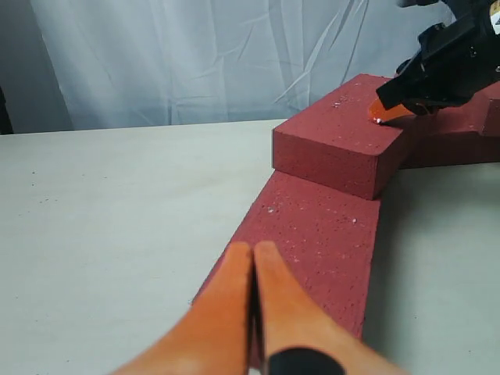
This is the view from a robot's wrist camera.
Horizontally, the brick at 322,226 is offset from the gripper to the right.
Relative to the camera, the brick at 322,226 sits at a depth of 0.30 m.
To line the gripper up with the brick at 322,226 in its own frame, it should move 0.06 m right and 0.08 m down.
